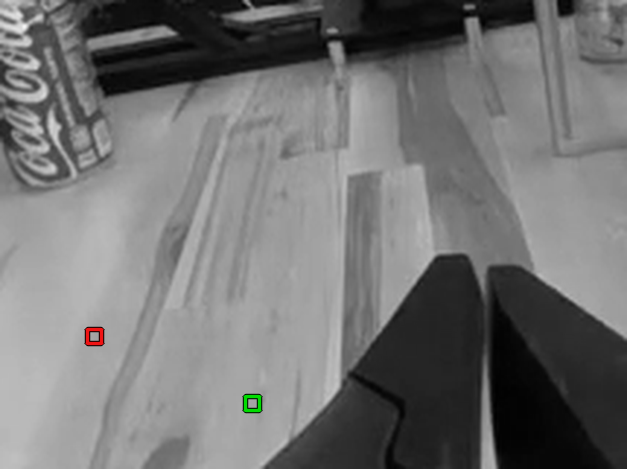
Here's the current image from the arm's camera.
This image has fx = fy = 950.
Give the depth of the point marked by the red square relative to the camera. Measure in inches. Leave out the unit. 18.1
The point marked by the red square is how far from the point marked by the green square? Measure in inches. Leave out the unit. 4.2
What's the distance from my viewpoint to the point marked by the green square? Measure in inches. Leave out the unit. 15.3
